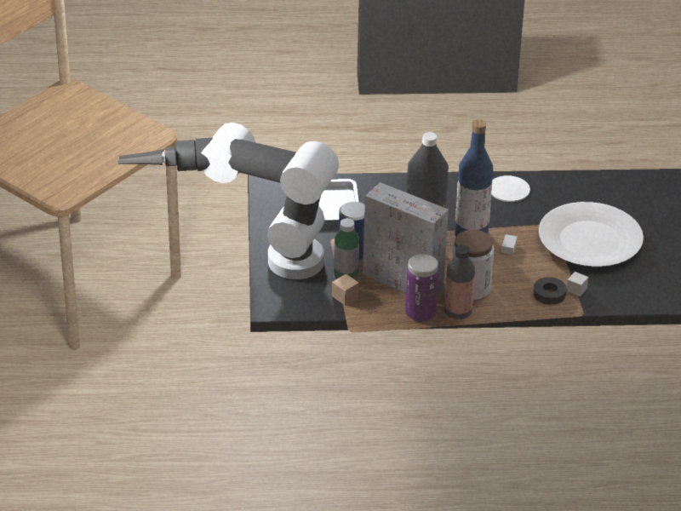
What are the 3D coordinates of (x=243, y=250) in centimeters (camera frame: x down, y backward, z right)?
(-1.3, -556.6, -26.4)

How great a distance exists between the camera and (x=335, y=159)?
4.321m

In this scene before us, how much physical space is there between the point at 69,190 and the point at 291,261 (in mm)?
816

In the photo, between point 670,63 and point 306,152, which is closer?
point 306,152

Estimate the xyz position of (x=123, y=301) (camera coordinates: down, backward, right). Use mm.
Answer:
(120, -5390, -575)

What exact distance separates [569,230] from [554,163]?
134.6 centimetres

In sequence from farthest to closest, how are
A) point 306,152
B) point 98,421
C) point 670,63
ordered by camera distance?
point 670,63
point 98,421
point 306,152

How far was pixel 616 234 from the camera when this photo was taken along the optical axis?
180.10 inches

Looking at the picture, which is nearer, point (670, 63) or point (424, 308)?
point (424, 308)

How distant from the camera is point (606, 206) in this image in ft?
15.190

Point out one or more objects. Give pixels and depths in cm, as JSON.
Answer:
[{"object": "bottle", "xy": [346, 249], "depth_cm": 439.2}]

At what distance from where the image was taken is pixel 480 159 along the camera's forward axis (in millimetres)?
4420

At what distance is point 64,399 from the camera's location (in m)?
5.087

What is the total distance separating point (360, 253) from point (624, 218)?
0.615m

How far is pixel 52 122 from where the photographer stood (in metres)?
5.228

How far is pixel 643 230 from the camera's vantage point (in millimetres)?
4595

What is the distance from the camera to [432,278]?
13.982 ft

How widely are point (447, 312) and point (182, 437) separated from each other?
0.946 meters
